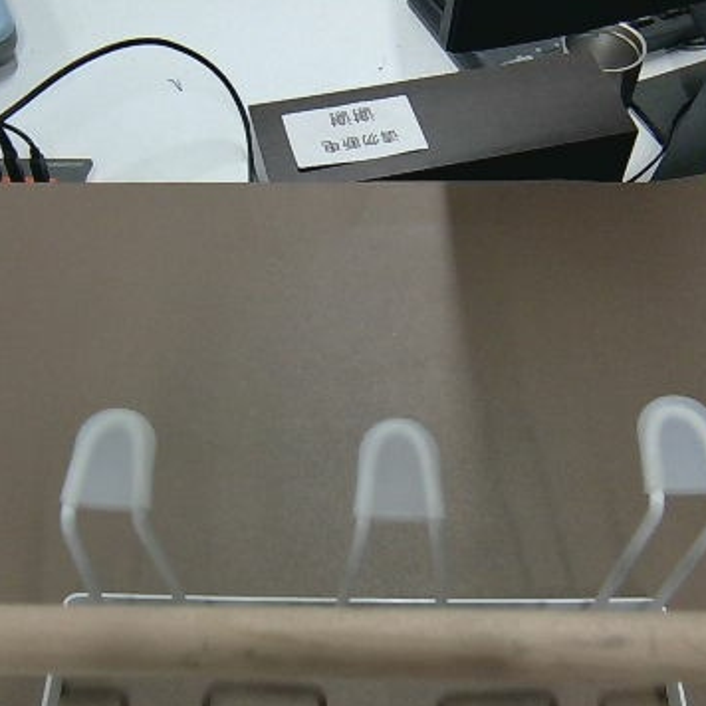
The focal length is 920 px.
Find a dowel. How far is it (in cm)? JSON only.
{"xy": [506, 645], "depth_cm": 17.7}
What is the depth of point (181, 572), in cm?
36.6
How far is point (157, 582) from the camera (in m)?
0.36
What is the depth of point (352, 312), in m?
0.44
